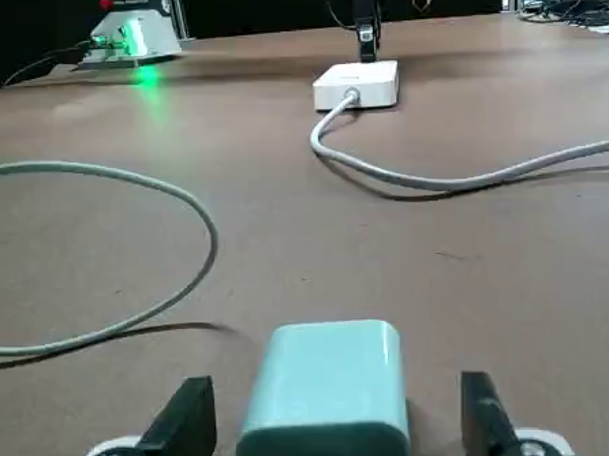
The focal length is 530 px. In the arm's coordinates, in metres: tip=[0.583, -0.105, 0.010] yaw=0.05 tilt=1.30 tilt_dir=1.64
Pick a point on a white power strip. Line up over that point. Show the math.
White power strip: pixel (374, 81)
Going straight down, the gripper lands at: (340, 388)
Offset right in the picture ≈ 0.017 m
Offset up in the picture ≈ 0.434 m
Picture right, in the arm's axes = (cos(yaw), sin(yaw)) = (cos(0.05), sin(0.05)) = (0.999, 0.050)
Picture up, in the arm's axes = (-sin(yaw), cos(yaw)) = (-0.050, 0.999)
Move = offset right * picture right + offset up * picture up = 0.017 * (0.999, 0.050) + 0.434 * (-0.050, 0.999) = (-0.005, 0.434) m
Goal = tip + move = (0.583, -0.105) + (-0.005, 0.434) = (0.578, 0.329) m
Distance to move = sqrt((-0.005)^2 + 0.434^2) = 0.434 m
Already lined up (within 0.02 m)? 0.434 >= 0.02, so no
